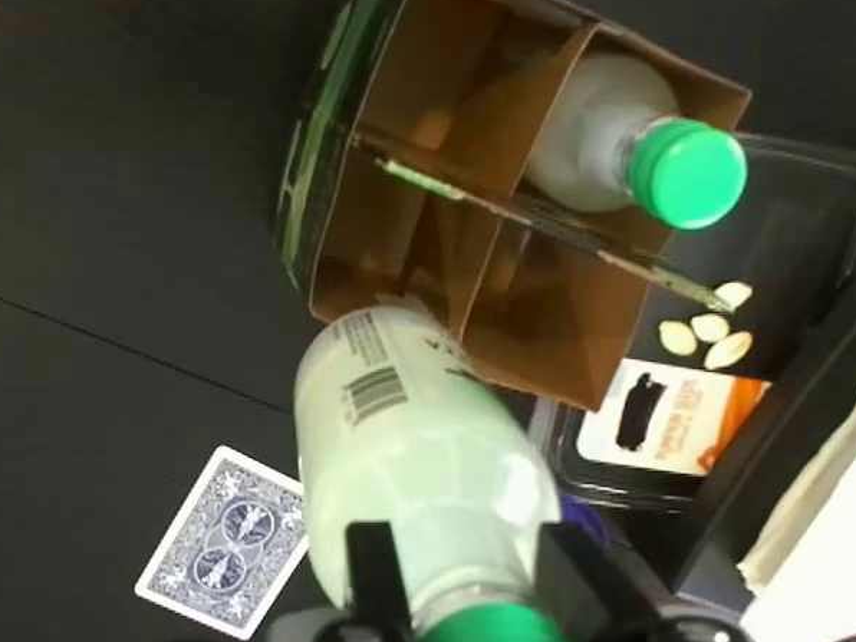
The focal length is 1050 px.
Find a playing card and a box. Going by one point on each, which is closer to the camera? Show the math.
Playing card: pixel (230, 549), depth ~ 50.4 cm
Box: pixel (415, 221), depth ~ 40.4 cm
Comparison: 40.4 < 50.4
Closer to the camera: box
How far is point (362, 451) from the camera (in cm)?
18.5
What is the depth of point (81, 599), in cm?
51.0
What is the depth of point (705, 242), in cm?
45.0
